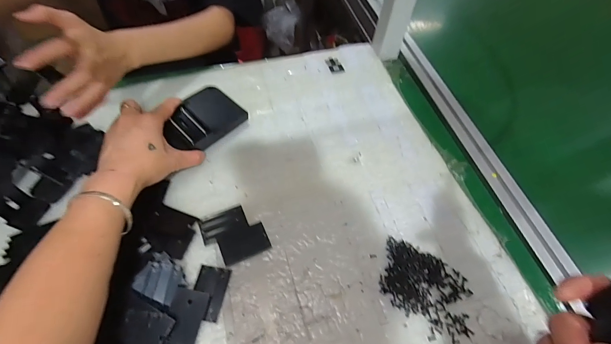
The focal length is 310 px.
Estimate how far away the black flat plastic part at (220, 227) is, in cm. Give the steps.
Opposite edges: (201, 234), (245, 216)
Actual size: about 5.8 cm
Size in the image = sqrt((245 - 201)^2 + (234 - 216)^2) = 48 px
Distance = focal length * actual size / size in the image = 310 * 5.8 / 48 = 37.5 cm
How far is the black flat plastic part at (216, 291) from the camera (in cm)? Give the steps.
Opposite edges: (220, 267), (204, 320)
Actual size: about 5.9 cm
Size in the image = sqrt((220 - 204)^2 + (320 - 267)^2) = 55 px
Distance = focal length * actual size / size in the image = 310 * 5.9 / 55 = 33.3 cm
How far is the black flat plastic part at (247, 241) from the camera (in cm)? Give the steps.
Opposite edges: (220, 252), (266, 233)
Actual size: about 5.8 cm
Size in the image = sqrt((266 - 220)^2 + (252 - 233)^2) = 50 px
Distance = focal length * actual size / size in the image = 310 * 5.8 / 50 = 36.0 cm
